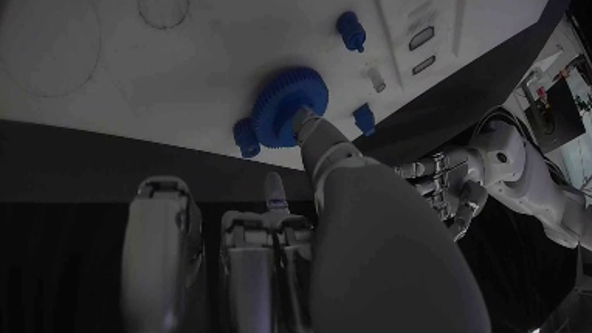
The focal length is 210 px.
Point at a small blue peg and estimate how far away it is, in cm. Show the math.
Location: (354, 30)
Edge pixels: (342, 13), (362, 52)
Apparent size = √((362 - 342)² + (52 - 13)²) = 44 px
Actual size ≈ 2.3 cm
Depth = focal length · actual size / apparent size = 210 · 2.3 / 44 = 11.0 cm
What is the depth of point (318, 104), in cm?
15.6
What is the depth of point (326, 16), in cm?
10.6
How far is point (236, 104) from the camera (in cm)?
13.7
